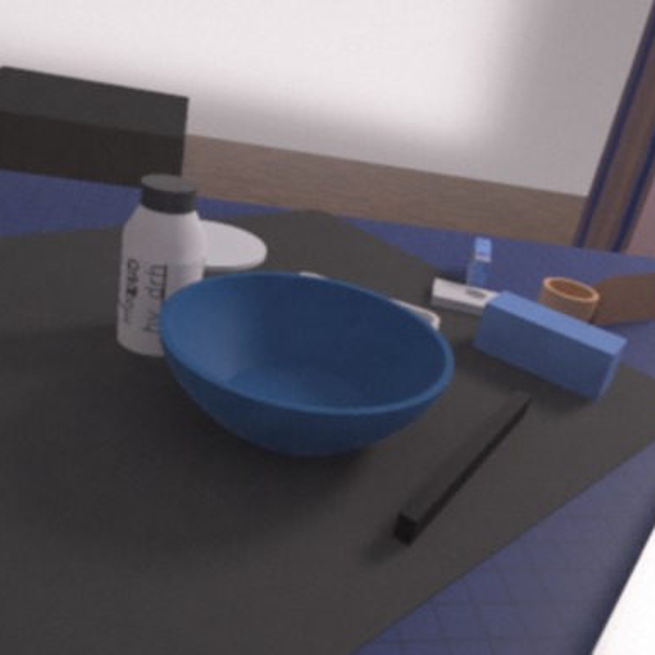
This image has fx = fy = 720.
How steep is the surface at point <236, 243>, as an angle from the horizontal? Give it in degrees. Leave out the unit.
0
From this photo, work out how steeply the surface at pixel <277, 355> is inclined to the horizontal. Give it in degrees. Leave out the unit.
41
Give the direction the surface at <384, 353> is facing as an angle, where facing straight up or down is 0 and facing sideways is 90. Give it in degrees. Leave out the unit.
52
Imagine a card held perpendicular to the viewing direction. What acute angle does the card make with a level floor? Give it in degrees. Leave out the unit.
64
